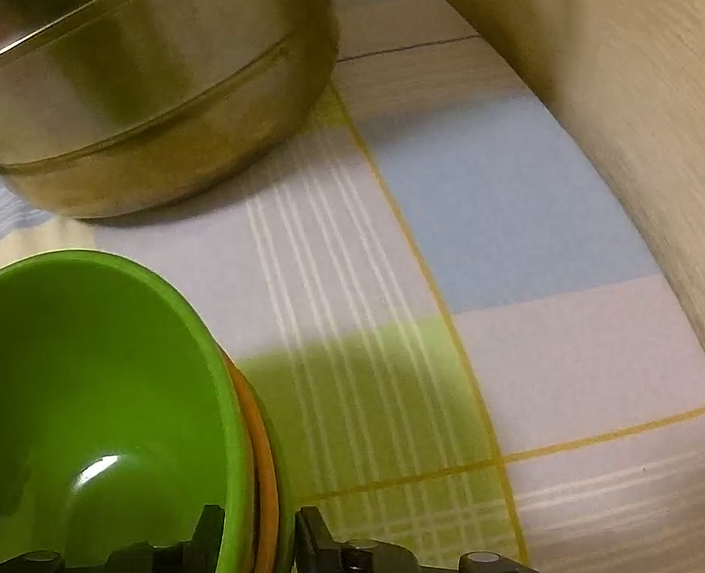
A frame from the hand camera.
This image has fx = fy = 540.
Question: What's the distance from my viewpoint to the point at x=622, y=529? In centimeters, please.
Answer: 18.8 cm

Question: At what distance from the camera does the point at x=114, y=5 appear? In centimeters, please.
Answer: 19.6 cm

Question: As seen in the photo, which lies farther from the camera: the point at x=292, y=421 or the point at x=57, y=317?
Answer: The point at x=292, y=421

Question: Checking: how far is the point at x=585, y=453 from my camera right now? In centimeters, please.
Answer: 20.9 cm

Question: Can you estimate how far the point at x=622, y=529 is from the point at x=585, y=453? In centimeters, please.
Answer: 3.6 cm

